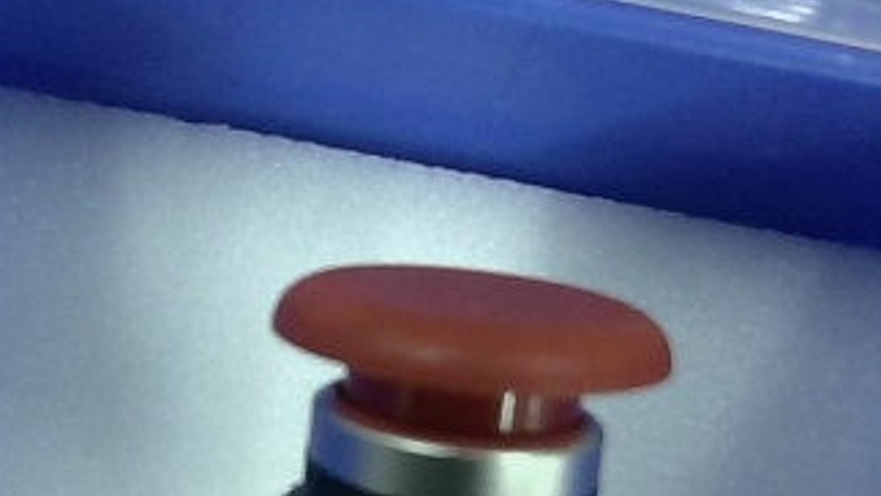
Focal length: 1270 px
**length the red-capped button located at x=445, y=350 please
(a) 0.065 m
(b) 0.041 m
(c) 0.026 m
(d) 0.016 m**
(b)

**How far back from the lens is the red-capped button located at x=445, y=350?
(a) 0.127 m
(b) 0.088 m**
(a)

